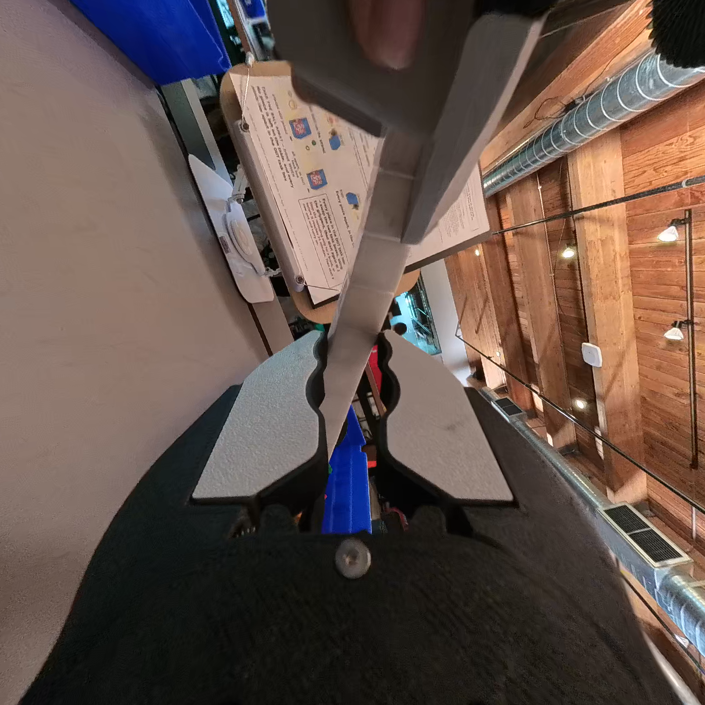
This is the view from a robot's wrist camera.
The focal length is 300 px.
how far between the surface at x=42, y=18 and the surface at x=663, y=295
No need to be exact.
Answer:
About 398 cm.
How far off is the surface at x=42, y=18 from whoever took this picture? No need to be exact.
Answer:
About 24 cm.
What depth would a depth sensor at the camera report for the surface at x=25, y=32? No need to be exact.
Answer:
About 22 cm.
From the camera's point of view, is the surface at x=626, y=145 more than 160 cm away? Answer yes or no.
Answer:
Yes.
